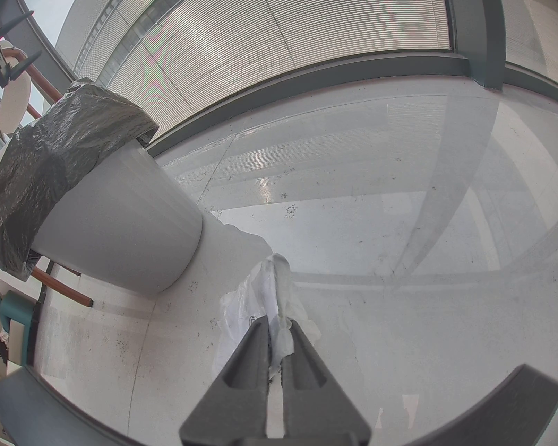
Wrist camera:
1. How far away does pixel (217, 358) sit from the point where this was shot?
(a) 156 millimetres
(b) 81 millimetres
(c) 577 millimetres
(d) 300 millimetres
a
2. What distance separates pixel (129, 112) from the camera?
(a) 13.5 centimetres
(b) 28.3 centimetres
a
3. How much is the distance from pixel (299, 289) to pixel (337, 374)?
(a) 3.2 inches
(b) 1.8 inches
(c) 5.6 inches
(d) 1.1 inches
a
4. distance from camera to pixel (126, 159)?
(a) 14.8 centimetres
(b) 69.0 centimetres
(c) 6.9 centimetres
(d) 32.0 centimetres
a
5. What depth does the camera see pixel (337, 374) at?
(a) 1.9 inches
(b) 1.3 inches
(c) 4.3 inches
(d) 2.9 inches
c
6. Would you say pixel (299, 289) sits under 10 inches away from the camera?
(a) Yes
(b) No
a
